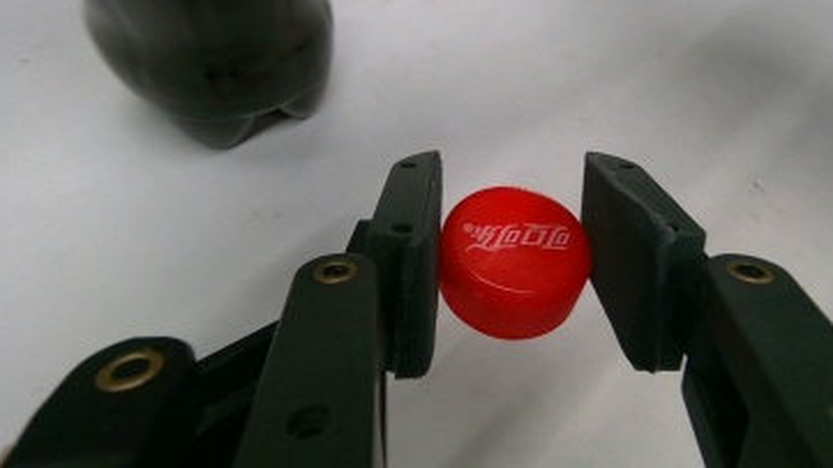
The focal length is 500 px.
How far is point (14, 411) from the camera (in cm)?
10.6
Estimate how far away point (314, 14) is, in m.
0.133
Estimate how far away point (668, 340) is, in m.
0.082
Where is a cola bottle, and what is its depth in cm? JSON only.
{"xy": [206, 10], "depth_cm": 10.6}
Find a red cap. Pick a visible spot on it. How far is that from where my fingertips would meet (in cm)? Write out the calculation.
Where the fingertips would meet: at (523, 219), depth ≈ 11.2 cm
Red cap: at (513, 238), depth ≈ 9.5 cm
Forward = object depth − fingertip depth = 9.5 − 11.2 = -1.7 cm
Right of the fingertips ≈ -0.3 cm
Down from the fingertips ≈ 0.3 cm
Total distance = √(forward² + right² + down²) = √((-1.7)² + (-0.3)² + 0.3²) = 1.8 cm
